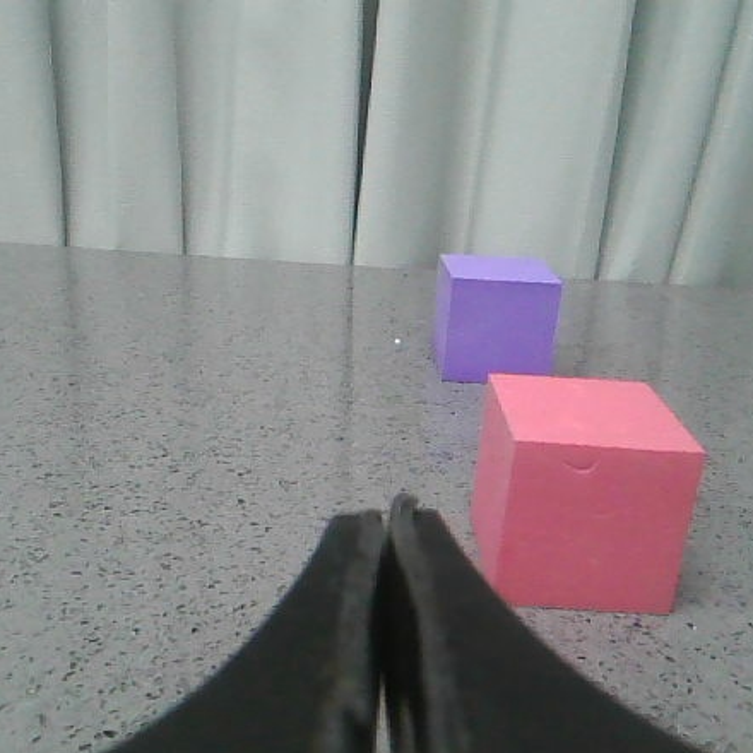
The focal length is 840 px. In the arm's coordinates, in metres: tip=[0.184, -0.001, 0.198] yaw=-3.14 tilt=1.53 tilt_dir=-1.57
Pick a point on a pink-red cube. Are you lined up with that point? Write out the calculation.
Pink-red cube: pixel (589, 466)
Where the gripper would land if it went straight down: below the picture
Error right in the picture ≈ 0.070 m
Error up in the picture ≈ 0.138 m
Picture right, in the arm's axes = (cos(yaw), sin(yaw)) = (cos(-3.14), sin(-3.14)) = (-1.000, -0.002)
Picture up, in the arm's axes = (-sin(yaw), cos(yaw)) = (0.002, -1.000)
Move = error right * picture right + error up * picture up = 0.070 * (-1.000, -0.002) + 0.138 * (0.002, -1.000) = (-0.070, -0.138) m
Target = tip + move = (0.184, -0.001) + (-0.070, -0.138) = (0.114, -0.139) m
Distance to move = sqrt((-0.070)^2 + (-0.138)^2) = 0.155 m
Lined up (within 0.02 m)? 0.155 >= 0.02, so no
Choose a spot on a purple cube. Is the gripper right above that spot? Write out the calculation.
Purple cube: pixel (497, 303)
Where the gripper would land if it went straight down: below the picture
Error right in the picture ≈ 0.071 m
Error up in the picture ≈ 0.344 m
Picture right, in the arm's axes = (cos(yaw), sin(yaw)) = (cos(-3.14), sin(-3.14)) = (-1.000, -0.002)
Picture up, in the arm's axes = (-sin(yaw), cos(yaw)) = (0.002, -1.000)
Move = error right * picture right + error up * picture up = 0.071 * (-1.000, -0.002) + 0.344 * (0.002, -1.000) = (-0.070, -0.344) m
Target = tip + move = (0.184, -0.001) + (-0.070, -0.344) = (0.114, -0.345) m
Distance to move = sqrt((-0.070)^2 + (-0.344)^2) = 0.351 m
Lined up (within 0.02 m)? 0.351 >= 0.02, so no
